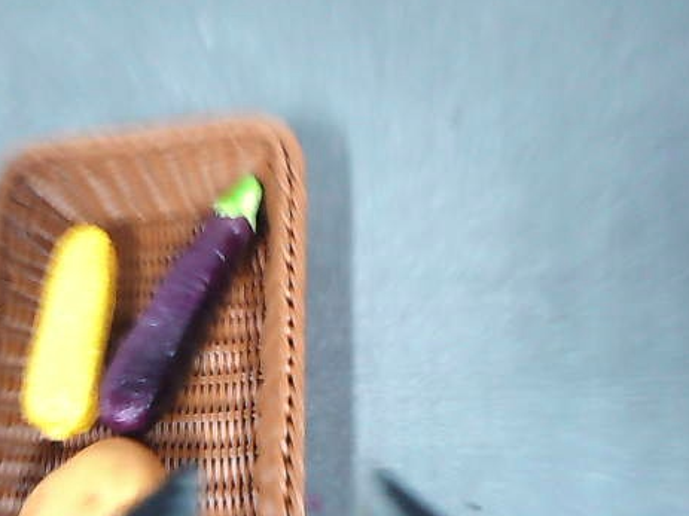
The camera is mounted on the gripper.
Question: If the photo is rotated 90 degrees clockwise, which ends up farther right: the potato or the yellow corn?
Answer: The yellow corn.

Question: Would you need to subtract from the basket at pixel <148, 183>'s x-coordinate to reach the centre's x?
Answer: No.

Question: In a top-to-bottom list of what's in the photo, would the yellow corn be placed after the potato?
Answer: No.

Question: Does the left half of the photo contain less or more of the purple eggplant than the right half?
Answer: More.

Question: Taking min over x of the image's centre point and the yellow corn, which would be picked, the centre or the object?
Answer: The object.

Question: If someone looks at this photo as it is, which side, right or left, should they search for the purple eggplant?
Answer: Left.

